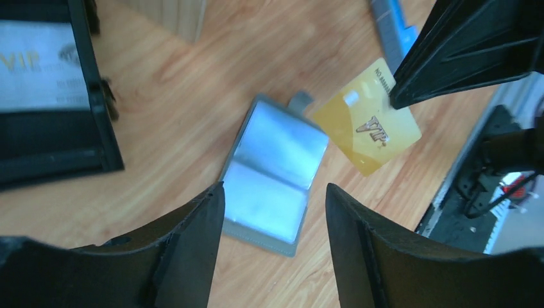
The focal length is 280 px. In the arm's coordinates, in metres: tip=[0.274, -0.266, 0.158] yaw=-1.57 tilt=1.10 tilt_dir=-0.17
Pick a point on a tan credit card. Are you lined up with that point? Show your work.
Tan credit card: at (373, 131)
Going straight down, the gripper lands at: (227, 197)
Offset right in the picture ≈ 0.074 m
Offset up in the picture ≈ 0.042 m
Picture right, in the arm's axes = (cos(yaw), sin(yaw)) = (cos(-1.57), sin(-1.57)) = (0.001, -1.000)
Picture up, in the arm's axes = (-sin(yaw), cos(yaw)) = (1.000, 0.001)
Move = offset right × picture right + offset up × picture up = 0.074 × (0.001, -1.000) + 0.042 × (1.000, 0.001) = (0.042, -0.074) m
New position = tip + move = (0.274, -0.266) + (0.042, -0.074) = (0.316, -0.340) m
Length of the move = √(0.042² + (-0.074)²) = 0.085 m
Lined up (within 0.02 m)? 0.085 ≥ 0.02, so no
